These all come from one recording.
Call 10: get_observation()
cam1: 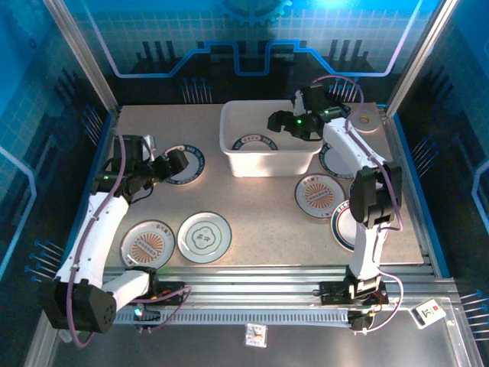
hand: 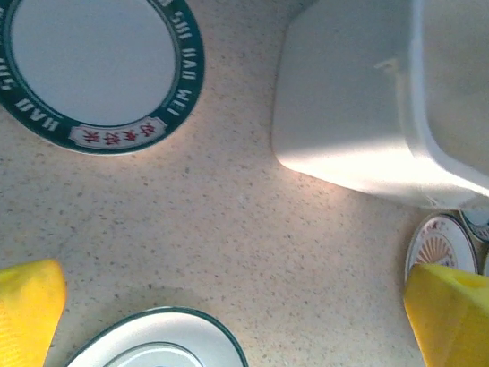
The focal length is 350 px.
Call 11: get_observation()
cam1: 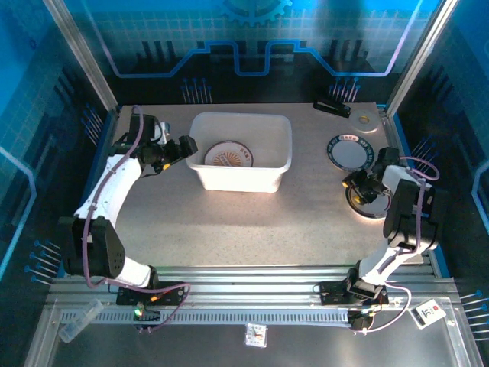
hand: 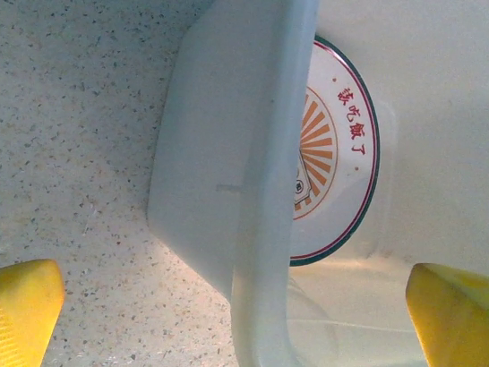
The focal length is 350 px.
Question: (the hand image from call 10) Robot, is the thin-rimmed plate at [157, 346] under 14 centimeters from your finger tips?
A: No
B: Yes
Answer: A

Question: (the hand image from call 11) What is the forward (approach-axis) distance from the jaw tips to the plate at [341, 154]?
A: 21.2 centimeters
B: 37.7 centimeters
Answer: A

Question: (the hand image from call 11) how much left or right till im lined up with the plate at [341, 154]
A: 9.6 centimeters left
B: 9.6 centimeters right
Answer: B

